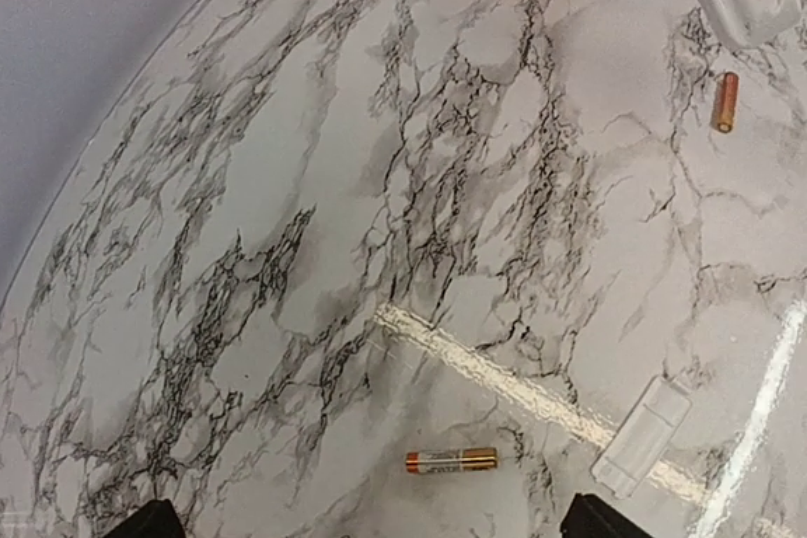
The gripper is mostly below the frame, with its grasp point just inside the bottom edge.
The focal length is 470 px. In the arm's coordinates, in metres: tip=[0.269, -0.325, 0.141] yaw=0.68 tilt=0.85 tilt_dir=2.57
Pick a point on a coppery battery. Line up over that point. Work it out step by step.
Coppery battery: pixel (450, 458)
Spot straight below the gripper: (468, 491)
Error right in the picture ~ -0.007 m
Error up in the picture ~ 0.016 m
Picture right, in the arm's axes = (cos(yaw), sin(yaw)) = (cos(0.68), sin(0.68)) = (0.778, 0.629)
Picture up, in the arm's axes = (-sin(yaw), cos(yaw)) = (-0.629, 0.778)
Move = error right * picture right + error up * picture up = -0.007 * (0.778, 0.629) + 0.016 * (-0.629, 0.778) = (-0.016, 0.008) m
New position = tip + move = (0.269, -0.325) + (-0.016, 0.008) = (0.253, -0.317) m
Distance to move = sqrt((-0.016)**2 + 0.008**2) = 0.018 m
Already lined up (within 0.02 m)? 0.018 < 0.02, so yes
